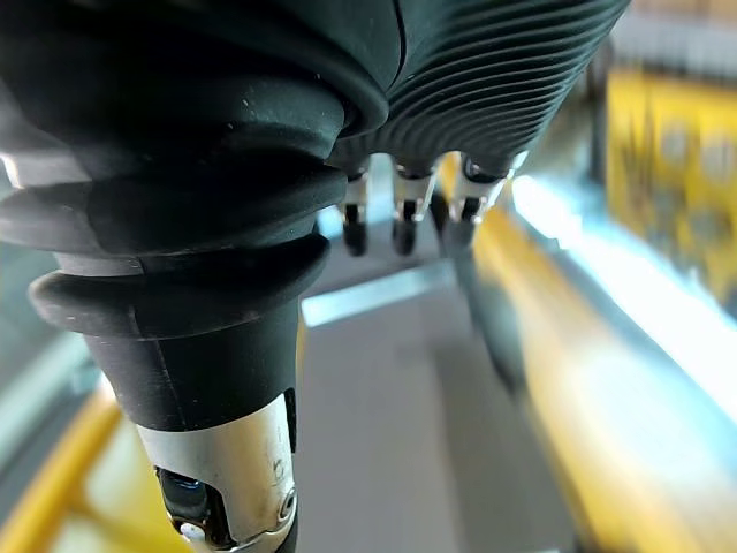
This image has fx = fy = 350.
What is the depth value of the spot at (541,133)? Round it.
It's about 10 centimetres away.

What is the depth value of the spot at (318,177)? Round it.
It's about 6 centimetres away.

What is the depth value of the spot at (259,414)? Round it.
It's about 8 centimetres away.

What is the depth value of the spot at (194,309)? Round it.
It's about 6 centimetres away.

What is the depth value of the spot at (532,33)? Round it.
It's about 6 centimetres away.

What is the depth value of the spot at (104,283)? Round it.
It's about 6 centimetres away.

